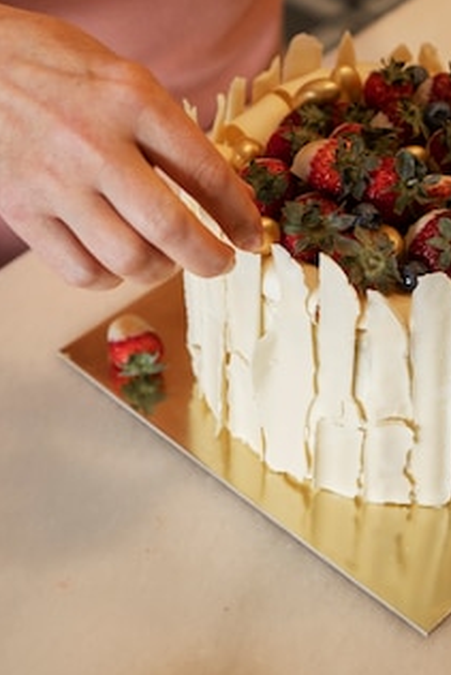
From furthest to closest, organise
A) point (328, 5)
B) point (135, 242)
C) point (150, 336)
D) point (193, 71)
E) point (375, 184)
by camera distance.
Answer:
point (328, 5)
point (193, 71)
point (150, 336)
point (375, 184)
point (135, 242)

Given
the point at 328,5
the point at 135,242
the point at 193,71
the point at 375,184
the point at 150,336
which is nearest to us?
the point at 135,242

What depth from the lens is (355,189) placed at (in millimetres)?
760

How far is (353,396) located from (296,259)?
93 mm

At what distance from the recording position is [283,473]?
840 mm

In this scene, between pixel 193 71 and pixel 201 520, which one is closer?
pixel 201 520

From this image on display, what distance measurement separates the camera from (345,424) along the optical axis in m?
0.78

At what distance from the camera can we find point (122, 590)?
0.77 m

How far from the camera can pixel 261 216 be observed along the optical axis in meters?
0.74

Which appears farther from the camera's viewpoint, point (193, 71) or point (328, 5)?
point (328, 5)

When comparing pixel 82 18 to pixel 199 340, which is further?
pixel 82 18

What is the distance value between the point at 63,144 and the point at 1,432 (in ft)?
0.98

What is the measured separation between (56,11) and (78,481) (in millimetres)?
420

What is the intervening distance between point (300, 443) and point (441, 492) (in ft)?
0.32

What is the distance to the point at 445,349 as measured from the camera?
72 centimetres

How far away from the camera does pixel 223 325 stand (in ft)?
2.64

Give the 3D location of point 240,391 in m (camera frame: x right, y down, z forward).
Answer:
(0.01, 0.04, 0.83)

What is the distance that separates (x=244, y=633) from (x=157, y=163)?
0.95 feet

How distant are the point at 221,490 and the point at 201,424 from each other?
6cm

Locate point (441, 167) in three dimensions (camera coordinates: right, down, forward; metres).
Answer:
(0.14, -0.11, 0.81)

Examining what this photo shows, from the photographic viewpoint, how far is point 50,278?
994 millimetres

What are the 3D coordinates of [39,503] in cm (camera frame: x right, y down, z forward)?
(-12, 11, 83)

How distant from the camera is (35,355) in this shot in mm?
927
